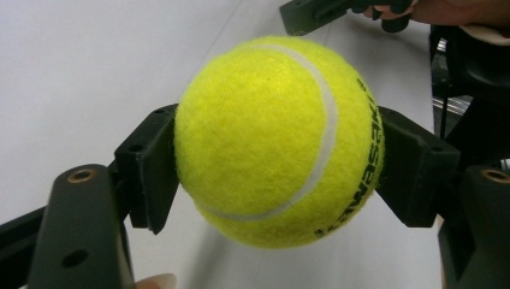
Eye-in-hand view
Q1. Is the yellow-green tennis ball's width under 1 inch?
A) No
B) Yes
A1. A

